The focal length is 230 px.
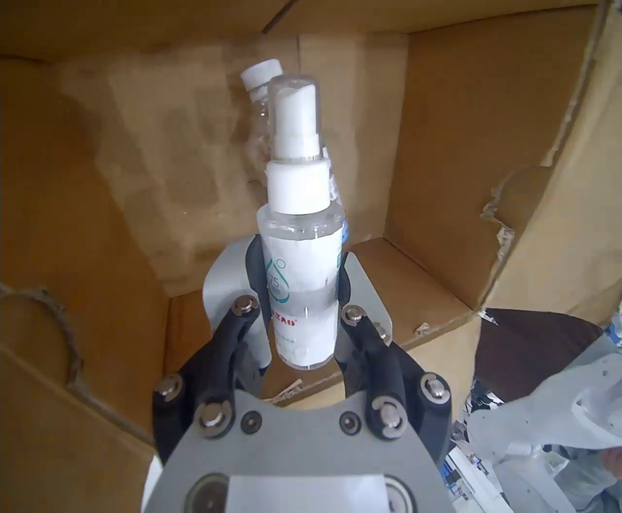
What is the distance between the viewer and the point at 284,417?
5.8cm

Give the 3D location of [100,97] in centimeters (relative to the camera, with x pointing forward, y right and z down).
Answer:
(15.5, -14.7, -11.7)

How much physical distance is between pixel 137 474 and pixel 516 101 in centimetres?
33.4

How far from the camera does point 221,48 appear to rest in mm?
164

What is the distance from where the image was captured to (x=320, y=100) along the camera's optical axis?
0.210m

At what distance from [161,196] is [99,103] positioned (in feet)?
0.256

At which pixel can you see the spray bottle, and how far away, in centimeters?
(299, 252), 9.9 centimeters

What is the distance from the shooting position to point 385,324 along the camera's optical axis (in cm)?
9.2

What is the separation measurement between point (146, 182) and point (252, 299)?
0.578ft

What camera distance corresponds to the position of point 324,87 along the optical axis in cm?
20.5

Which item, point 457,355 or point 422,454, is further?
point 457,355

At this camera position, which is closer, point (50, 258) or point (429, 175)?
point (50, 258)

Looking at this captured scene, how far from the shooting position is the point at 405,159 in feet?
0.844

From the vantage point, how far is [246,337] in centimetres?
8.5

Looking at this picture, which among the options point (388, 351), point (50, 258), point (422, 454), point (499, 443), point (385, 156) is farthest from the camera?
point (499, 443)

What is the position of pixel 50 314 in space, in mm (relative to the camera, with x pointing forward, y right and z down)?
(98, -116, 25)

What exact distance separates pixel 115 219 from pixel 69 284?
0.305 ft

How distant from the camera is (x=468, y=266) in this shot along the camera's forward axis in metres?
0.215
